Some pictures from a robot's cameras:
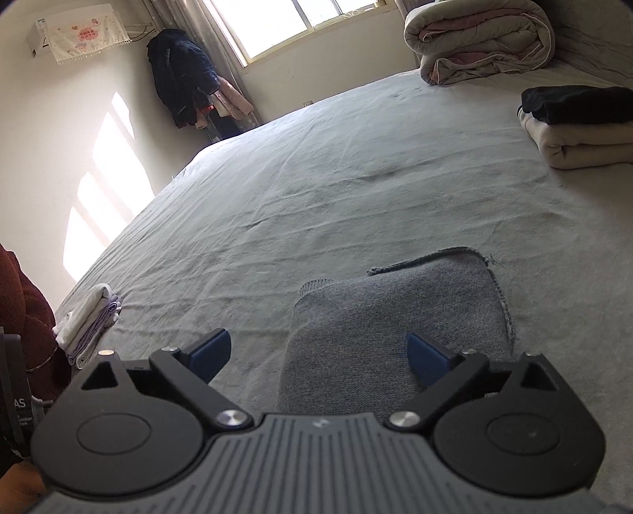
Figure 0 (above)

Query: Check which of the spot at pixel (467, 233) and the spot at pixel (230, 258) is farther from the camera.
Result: the spot at pixel (230, 258)
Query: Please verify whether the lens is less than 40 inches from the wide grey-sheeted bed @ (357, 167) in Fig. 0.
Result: yes
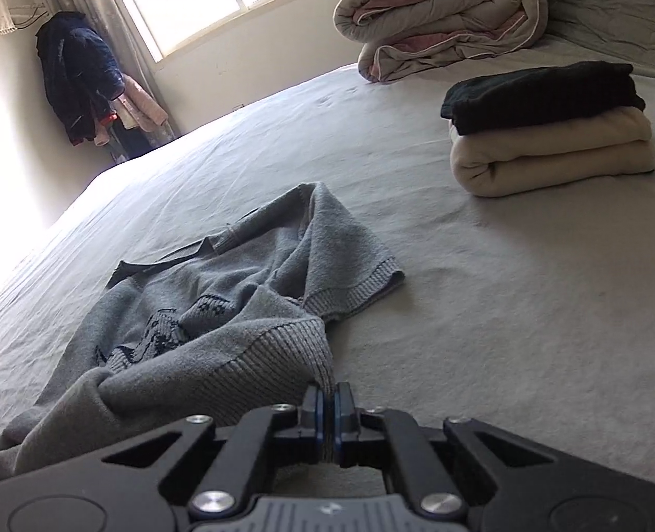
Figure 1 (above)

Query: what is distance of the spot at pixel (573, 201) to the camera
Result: 10.5 inches
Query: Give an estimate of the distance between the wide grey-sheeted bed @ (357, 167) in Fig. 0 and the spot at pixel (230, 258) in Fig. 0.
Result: 10.6 inches
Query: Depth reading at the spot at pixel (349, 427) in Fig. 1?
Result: 3.7 inches
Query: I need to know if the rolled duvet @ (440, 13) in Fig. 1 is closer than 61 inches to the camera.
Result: yes
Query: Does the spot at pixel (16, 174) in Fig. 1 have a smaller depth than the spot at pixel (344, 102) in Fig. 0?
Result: no
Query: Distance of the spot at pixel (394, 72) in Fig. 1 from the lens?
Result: 32.5 inches
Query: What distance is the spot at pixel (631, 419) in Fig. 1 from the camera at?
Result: 5.1 inches
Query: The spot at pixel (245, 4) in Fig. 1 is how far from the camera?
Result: 82.0 inches
